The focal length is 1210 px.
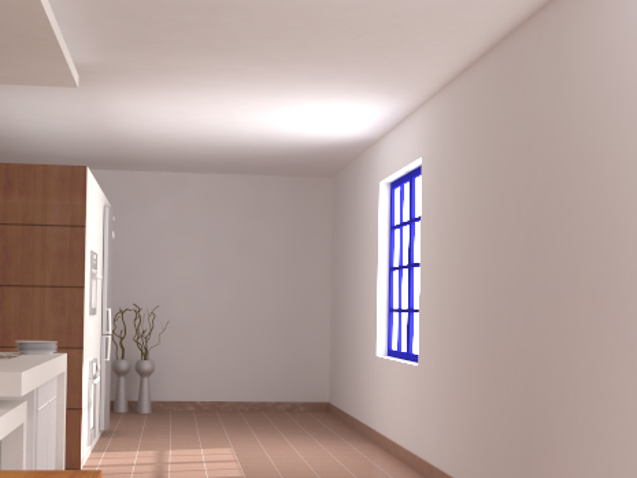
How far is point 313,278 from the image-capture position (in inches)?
510

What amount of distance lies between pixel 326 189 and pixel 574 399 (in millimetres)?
8152

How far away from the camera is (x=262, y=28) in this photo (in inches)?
245

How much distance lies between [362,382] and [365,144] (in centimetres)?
209

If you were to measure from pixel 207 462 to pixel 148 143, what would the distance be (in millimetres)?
3300

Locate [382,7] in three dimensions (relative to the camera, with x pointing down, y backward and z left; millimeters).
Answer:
(-1081, -5735, -303)

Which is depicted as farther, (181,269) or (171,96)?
(181,269)

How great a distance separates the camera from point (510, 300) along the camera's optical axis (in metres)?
6.04

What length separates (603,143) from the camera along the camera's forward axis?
189 inches

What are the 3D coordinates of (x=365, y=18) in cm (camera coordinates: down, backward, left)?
(-107, -596, -23)

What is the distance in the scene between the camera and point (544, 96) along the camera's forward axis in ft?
18.3

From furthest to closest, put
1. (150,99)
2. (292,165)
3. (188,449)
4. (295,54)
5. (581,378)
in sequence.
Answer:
(292,165) > (188,449) > (150,99) > (295,54) > (581,378)

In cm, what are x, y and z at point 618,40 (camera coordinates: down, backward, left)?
(-76, -467, -115)

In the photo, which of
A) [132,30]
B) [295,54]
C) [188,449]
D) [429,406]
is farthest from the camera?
[188,449]

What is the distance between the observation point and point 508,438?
19.6ft

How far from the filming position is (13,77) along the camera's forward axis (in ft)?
22.8

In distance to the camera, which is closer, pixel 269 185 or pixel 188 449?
pixel 188 449

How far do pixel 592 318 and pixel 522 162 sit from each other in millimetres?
1276

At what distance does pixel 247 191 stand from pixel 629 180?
8647 mm

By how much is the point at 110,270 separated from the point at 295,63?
368cm

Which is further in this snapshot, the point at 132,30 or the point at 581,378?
the point at 132,30

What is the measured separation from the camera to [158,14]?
598 centimetres

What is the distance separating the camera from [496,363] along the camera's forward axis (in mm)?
6262
